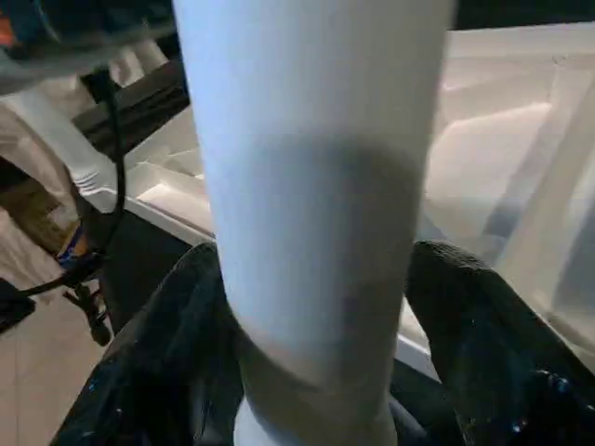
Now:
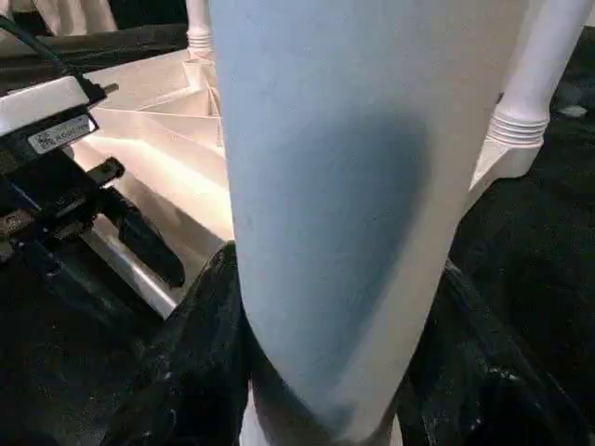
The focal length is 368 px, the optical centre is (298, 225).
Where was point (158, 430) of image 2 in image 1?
on the gripper
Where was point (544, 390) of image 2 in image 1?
on the gripper
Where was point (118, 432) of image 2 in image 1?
on the gripper
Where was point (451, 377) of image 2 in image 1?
on the gripper
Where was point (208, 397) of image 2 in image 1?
on the gripper
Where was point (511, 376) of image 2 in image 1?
on the gripper
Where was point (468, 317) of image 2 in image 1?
on the gripper
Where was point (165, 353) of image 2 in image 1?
on the gripper
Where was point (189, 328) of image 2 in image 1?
on the gripper
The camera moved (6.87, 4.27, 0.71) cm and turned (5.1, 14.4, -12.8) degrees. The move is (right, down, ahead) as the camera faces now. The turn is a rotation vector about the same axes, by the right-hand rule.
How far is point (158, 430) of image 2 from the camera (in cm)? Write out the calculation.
Match in image 1: it moves with the camera, so can't triangulate
Depth: about 5.2 cm
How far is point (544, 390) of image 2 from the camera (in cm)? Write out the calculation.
Match in image 1: it moves with the camera, so can't triangulate
Depth: about 5.6 cm
